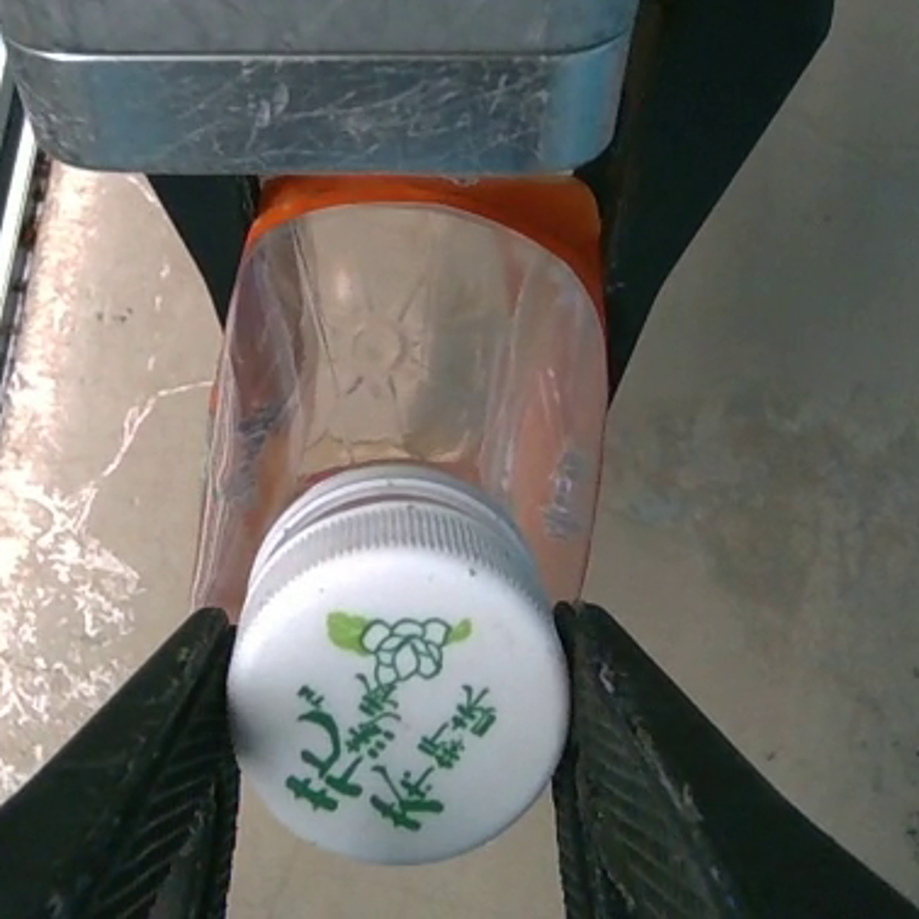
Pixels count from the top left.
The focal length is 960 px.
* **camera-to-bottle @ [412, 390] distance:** 131 millimeters
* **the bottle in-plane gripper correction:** Right 2 millimeters and up 5 millimeters
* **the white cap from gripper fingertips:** 16 millimeters
